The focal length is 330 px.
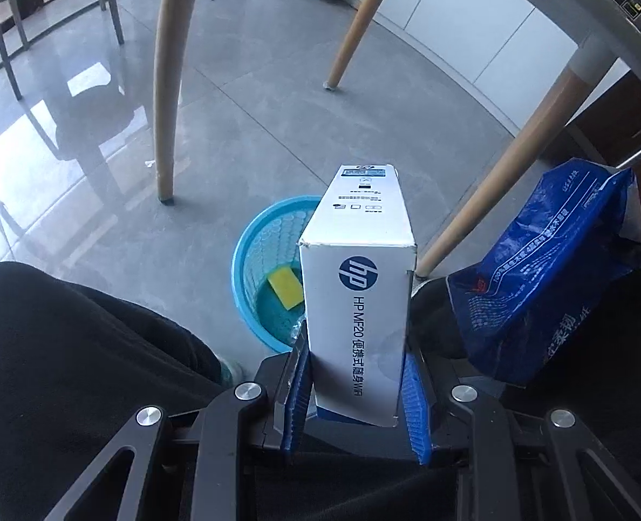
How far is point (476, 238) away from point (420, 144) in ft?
1.168

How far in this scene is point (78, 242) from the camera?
65.3cm

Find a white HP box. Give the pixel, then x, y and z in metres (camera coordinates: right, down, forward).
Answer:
(358,293), at (0.010, 0.009, 0.091)

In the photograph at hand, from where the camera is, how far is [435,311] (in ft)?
1.943

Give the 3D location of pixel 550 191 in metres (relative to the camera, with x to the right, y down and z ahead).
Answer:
(0.163, -0.049, 0.193)

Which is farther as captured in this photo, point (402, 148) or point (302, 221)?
point (402, 148)

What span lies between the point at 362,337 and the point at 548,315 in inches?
5.84

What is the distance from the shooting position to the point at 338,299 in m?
0.093

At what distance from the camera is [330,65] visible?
1038 mm

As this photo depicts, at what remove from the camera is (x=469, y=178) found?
1005 mm

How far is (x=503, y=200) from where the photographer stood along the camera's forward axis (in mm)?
1010

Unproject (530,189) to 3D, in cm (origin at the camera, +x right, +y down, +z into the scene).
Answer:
(80.9, -27.4, 107.8)

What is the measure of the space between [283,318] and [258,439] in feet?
2.150

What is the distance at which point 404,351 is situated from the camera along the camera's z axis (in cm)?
9.7

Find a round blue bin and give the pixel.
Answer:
(265, 256)

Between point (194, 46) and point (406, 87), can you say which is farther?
point (406, 87)

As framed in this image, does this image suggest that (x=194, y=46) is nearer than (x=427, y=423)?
No

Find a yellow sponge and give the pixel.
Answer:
(284, 287)

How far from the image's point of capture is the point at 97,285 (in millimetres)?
638

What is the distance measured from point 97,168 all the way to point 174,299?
43.3 cm
